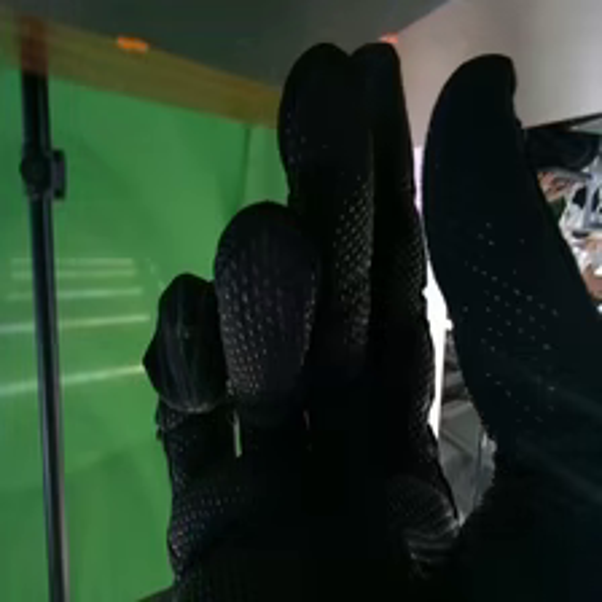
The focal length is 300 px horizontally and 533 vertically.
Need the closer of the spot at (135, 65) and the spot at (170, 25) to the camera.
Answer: The spot at (170, 25) is in front.
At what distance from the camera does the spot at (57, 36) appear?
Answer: Close to 23.5 centimetres.
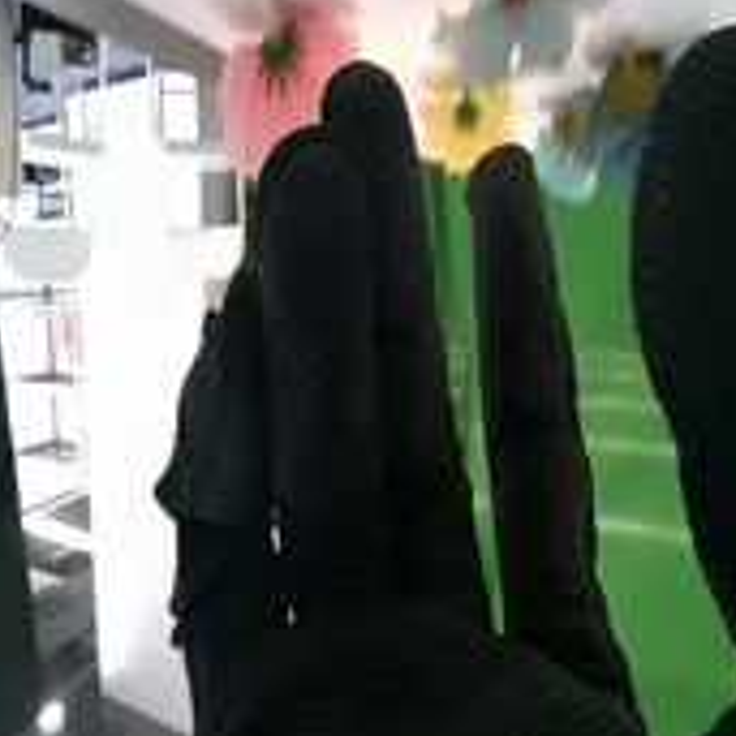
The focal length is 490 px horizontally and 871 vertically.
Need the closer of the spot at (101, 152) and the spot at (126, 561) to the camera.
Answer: The spot at (101, 152) is in front.
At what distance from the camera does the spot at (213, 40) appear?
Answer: Close to 18.6 centimetres.
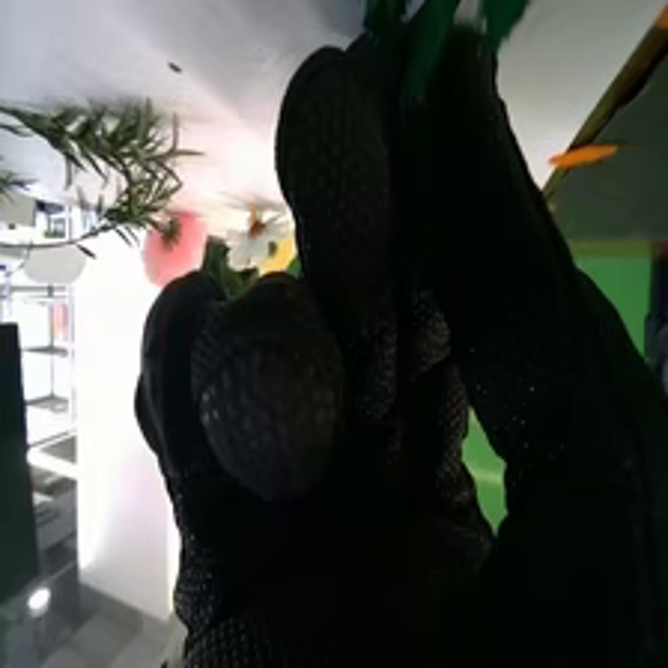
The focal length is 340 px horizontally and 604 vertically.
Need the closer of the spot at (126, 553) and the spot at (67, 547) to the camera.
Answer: The spot at (126, 553) is in front.
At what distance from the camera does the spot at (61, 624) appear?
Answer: Close to 297.4 centimetres.
